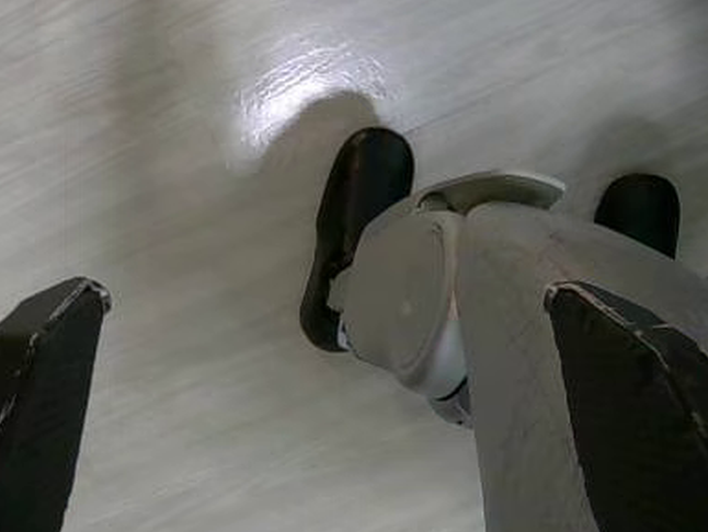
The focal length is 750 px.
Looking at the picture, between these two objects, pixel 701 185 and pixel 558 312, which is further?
pixel 701 185

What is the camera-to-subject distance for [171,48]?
1.940 feet

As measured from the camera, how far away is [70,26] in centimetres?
57.6

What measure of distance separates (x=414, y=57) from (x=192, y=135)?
195 millimetres

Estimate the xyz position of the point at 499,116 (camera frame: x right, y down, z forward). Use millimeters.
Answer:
(121, -127, 641)

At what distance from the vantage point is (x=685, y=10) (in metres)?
0.636

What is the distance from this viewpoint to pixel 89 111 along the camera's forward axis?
59.5 cm

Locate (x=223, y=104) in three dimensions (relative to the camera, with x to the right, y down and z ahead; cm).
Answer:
(-10.8, -13.5, 60.9)

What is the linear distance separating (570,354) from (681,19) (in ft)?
2.025

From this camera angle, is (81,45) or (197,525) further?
(197,525)

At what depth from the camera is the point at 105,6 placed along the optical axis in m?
0.576

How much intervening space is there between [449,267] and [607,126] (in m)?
0.416

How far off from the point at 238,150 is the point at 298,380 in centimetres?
21.3

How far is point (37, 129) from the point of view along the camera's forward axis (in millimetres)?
594

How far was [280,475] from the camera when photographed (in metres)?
0.701

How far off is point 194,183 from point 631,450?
56.4cm

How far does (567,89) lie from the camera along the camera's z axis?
641 mm

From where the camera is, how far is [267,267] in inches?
25.56

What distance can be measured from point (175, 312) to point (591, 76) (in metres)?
0.406

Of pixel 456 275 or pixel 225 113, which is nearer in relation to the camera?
pixel 456 275

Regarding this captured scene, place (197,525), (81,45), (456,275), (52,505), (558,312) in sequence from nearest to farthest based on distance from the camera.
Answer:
(52,505) → (558,312) → (456,275) → (81,45) → (197,525)

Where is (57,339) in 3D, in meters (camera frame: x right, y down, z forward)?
(-0.035, 0.009, 0.086)

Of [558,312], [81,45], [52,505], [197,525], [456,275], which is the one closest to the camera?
[52,505]
